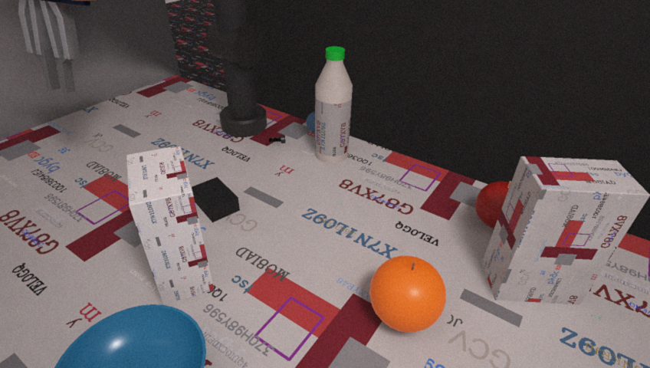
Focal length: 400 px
A straight line from the bottle at pixel <333, 109> to the block at pixel <215, 199> would be 236 mm long.
Judging by eye, the bottle at pixel <333, 109> is 658 mm from the camera.
The z-distance from the camera to the box at pixel <559, 228> is 414 mm.
Between the block at pixel <215, 199> and the spot at pixel <580, 189>, the one that comes first in depth is the spot at pixel <580, 189>.
